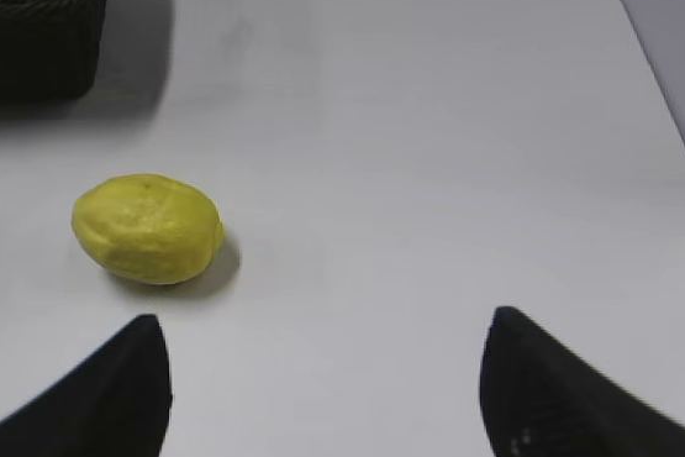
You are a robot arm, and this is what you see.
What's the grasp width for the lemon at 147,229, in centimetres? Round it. 8 centimetres
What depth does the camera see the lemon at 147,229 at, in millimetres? 337 millimetres
